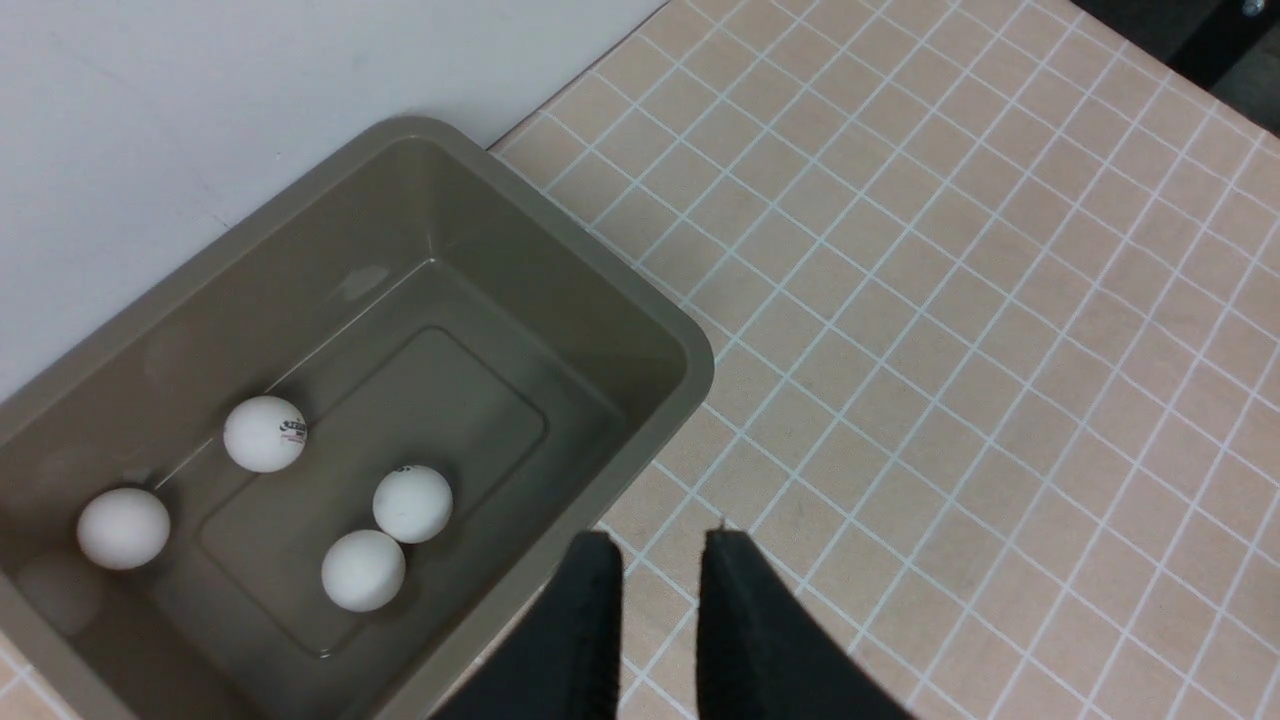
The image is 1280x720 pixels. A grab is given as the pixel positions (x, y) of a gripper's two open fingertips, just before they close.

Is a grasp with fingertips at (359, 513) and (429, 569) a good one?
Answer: Yes

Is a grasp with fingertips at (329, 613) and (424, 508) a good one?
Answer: No

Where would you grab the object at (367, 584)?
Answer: [[351, 513], [436, 573]]

